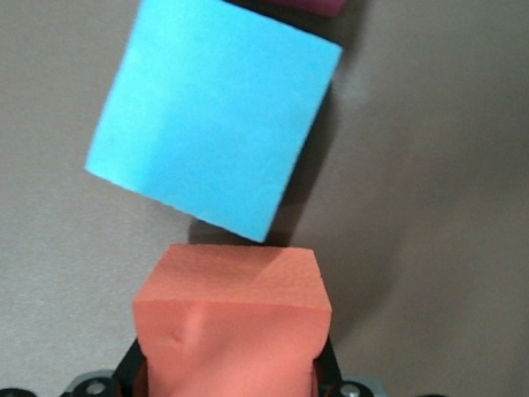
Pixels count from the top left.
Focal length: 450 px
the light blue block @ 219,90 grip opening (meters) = 0.057
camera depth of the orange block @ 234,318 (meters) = 0.129
